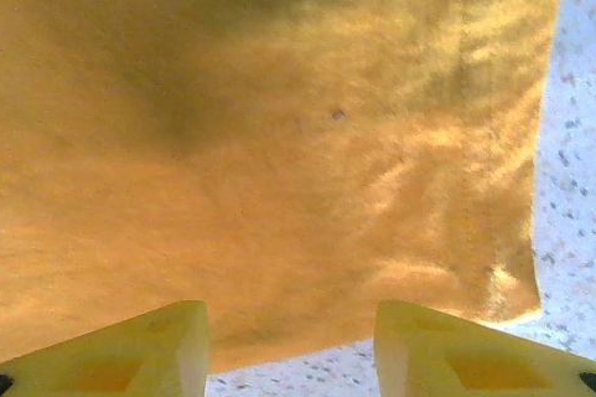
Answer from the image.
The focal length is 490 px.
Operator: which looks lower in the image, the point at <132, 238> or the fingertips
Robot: the fingertips
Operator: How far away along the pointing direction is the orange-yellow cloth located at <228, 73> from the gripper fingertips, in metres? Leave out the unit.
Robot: 0.038
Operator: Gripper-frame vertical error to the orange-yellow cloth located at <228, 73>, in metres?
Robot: 0.038 up
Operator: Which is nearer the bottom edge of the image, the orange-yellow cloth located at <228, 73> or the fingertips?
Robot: the fingertips
